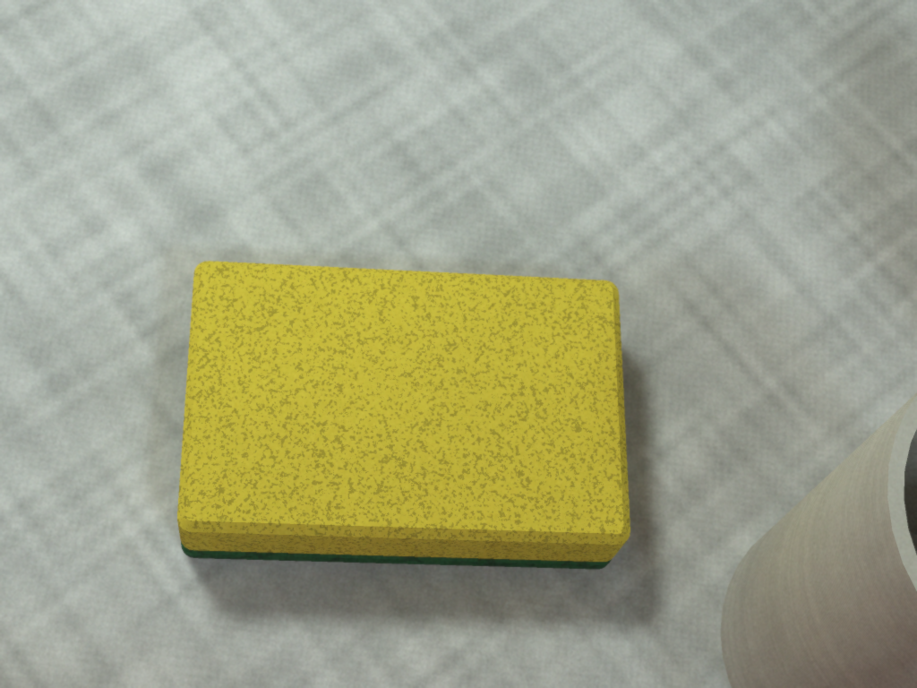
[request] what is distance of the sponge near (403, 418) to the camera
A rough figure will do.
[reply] ~36cm.
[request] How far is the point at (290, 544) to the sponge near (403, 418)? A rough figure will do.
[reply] ~4cm.
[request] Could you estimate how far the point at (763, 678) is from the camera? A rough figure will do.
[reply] ~35cm.
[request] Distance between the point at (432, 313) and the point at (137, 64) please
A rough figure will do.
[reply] ~11cm.
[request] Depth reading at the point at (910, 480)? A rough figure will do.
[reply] ~37cm.
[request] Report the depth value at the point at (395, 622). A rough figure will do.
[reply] ~37cm.
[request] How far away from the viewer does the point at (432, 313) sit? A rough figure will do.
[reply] ~38cm.
